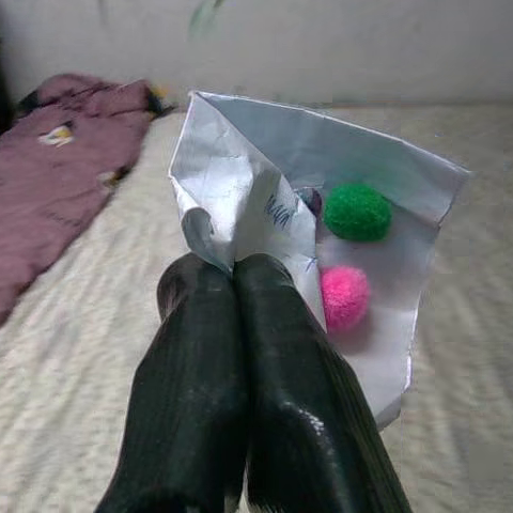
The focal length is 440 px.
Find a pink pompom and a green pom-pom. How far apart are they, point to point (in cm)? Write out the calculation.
Pink pompom: at (344, 295), depth ~ 13.0 cm
Green pom-pom: at (357, 215), depth ~ 12.9 cm
Difference across the image ~ 2.4 cm
Depth difference = 13.0 - 12.9 = 0.1 cm
Straight-line distance = sqrt(difference across the image**2 + depth difference**2) = sqrt(2.4**2 + 0.1**2) = 2.4 cm
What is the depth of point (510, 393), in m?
0.471
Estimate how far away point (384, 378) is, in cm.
13.2
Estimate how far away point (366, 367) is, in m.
0.133
